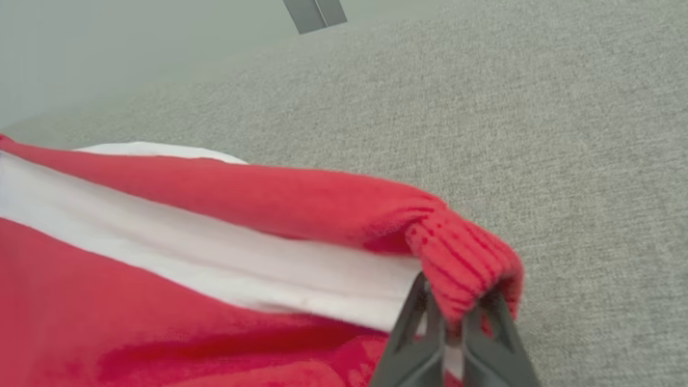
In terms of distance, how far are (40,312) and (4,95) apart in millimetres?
833

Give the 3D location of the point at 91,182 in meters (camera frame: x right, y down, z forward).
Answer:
(-0.102, -0.003, 0.217)

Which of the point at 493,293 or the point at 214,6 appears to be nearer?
the point at 493,293

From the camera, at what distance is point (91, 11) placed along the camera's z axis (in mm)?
749

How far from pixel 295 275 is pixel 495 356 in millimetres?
82

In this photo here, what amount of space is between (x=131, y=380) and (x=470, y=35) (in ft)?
0.728

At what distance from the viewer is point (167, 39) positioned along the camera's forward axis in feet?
2.477

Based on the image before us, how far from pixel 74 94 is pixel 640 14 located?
2.783 ft

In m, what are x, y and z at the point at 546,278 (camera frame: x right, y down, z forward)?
(0.059, 0.024, 0.130)

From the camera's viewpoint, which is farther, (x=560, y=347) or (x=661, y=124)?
(x=661, y=124)

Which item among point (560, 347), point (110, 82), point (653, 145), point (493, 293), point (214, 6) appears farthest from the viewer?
point (110, 82)

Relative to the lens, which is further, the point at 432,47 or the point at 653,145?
the point at 432,47

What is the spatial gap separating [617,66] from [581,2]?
0.076m

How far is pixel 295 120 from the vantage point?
0.827 ft

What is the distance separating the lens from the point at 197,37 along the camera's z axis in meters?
0.745

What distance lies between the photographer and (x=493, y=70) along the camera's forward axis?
0.220m

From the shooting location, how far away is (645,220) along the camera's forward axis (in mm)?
130

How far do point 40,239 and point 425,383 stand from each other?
0.209 metres

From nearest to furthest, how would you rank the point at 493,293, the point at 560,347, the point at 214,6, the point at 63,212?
the point at 493,293 < the point at 560,347 < the point at 63,212 < the point at 214,6

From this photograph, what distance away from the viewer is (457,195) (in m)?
0.168

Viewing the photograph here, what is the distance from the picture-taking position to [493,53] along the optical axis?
0.760 ft

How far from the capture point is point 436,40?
0.270m

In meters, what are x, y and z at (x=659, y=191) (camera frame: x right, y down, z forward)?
(0.099, -0.001, 0.135)
